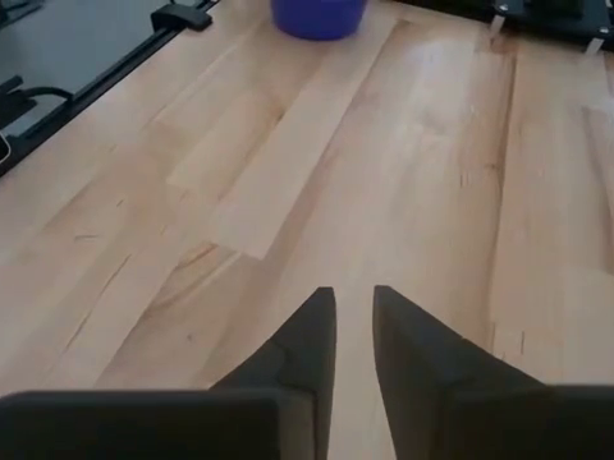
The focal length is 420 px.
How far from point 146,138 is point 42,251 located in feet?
0.378

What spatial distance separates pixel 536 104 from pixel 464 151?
0.374ft

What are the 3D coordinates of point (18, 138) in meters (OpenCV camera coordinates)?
(-0.204, -0.065, 0.298)

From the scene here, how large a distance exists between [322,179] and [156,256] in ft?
0.419

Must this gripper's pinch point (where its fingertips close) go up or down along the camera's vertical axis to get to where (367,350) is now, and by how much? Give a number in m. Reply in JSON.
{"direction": "down", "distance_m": 0.047}

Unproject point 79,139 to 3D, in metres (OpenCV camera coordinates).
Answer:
(-0.173, -0.069, 0.321)

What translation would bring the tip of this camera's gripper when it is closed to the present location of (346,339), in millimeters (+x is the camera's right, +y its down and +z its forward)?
(8, 41, 122)

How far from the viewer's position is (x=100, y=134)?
0.326m

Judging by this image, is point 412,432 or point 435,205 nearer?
point 412,432

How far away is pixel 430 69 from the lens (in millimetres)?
413

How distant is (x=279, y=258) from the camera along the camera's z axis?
10.32 inches

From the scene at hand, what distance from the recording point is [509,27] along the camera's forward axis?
48.0 centimetres

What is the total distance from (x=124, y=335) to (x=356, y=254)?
0.468 feet

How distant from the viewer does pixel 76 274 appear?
248mm

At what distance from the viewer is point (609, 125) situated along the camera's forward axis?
0.373 meters

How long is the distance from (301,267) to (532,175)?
0.205 meters

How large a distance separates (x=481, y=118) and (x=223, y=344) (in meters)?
0.295

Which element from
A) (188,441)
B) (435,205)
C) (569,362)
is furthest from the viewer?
(435,205)

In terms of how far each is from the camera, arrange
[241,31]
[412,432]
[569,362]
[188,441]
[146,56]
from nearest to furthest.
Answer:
[188,441] < [412,432] < [569,362] < [146,56] < [241,31]

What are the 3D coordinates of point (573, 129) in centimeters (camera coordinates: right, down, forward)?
(24.0, -9.0, 36.6)

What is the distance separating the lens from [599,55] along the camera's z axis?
453 mm

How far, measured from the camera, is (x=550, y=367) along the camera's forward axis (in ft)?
0.743

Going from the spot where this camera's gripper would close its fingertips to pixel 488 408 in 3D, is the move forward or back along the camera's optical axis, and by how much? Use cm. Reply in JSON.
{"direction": "back", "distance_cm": 5.8}

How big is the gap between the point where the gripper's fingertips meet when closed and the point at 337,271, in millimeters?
150

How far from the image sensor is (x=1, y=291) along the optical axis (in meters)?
0.238

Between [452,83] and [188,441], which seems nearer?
[188,441]

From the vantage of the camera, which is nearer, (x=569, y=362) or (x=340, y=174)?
(x=569, y=362)
